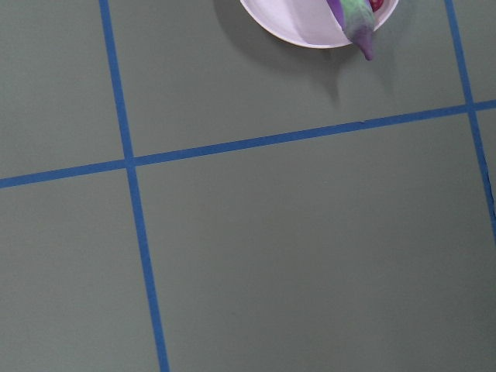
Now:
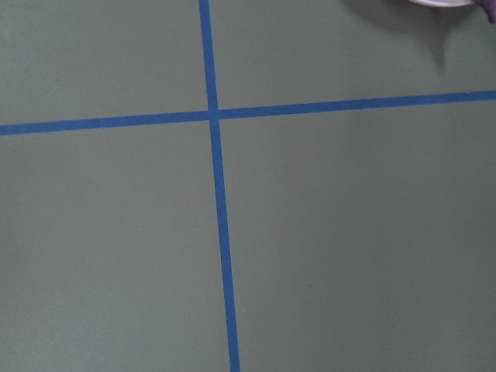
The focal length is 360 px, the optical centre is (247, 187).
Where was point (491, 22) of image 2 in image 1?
[367, 59]
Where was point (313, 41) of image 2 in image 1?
[216, 88]
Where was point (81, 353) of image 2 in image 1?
out of view
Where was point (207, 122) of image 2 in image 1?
[124, 169]
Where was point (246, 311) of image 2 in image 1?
[175, 344]
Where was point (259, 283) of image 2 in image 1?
[185, 316]
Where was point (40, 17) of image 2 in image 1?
out of view
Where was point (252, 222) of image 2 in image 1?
[174, 259]
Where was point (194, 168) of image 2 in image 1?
[115, 214]
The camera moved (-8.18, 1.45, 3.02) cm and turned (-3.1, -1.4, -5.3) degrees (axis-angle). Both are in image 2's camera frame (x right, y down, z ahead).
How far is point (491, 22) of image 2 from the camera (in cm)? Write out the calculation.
Match in image 1: (367, 59)
Lens distortion: small
Corrected for the turn = (367, 59) rotated by (3.1, 1.4, 5.3) degrees = (392, 48)
Disparity in x = 392 − 491 = -99 px
Pixels from centre = 392 − 247 = 145 px
Depth = (focal length × move right − pixels from centre × move ahead) ÷ disparity = (360 × (-8.18) − 145 × 3.02) ÷ (-99) = (-2944.8 − 437.9) ÷ (-99) = -3382.7 ÷ (-99) = 34.2 cm
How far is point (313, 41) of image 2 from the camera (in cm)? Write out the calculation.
Match in image 1: (216, 88)
Lens distortion: small
Corrected for the turn = (216, 88) rotated by (3.1, 1.4, 5.3) degrees = (235, 65)
Disparity in x = 235 − 313 = -78 px
Pixels from centre = 235 − 247 = -12 px
Depth = (focal length × move right − pixels from centre × move ahead) ÷ disparity = (360 × (-8.18) − (-12) × 3.02) ÷ (-78) = (-2944.8 − (-36.24)) ÷ (-78) = -2908.56 ÷ (-78) = 37.3 cm
